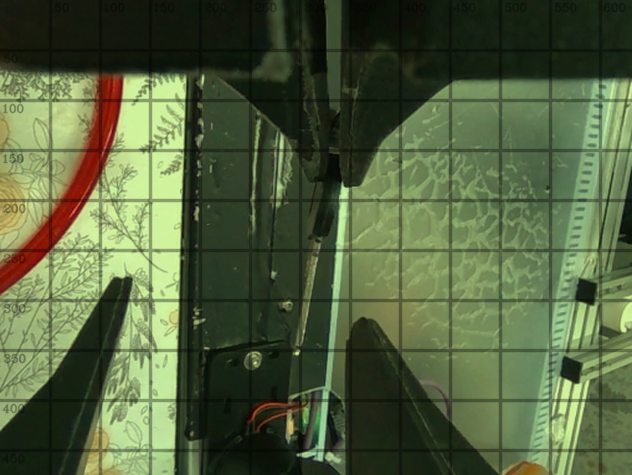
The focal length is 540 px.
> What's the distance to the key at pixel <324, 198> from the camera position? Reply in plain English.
14.3 cm, roughly.
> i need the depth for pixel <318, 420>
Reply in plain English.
I'd estimate 47.7 cm.
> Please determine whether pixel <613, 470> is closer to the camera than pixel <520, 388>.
nope
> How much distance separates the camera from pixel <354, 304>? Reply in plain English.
I'd say 46.7 cm.
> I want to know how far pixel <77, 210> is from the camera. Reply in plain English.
Somewhere near 32.1 cm.
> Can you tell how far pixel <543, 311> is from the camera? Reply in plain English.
Somewhere near 63.8 cm.
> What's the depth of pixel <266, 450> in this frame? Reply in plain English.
Its depth is about 40.1 cm.
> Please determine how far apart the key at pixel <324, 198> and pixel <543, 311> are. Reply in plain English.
It comes to 57.3 cm.
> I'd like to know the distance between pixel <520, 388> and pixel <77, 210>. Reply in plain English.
roughly 54.9 cm
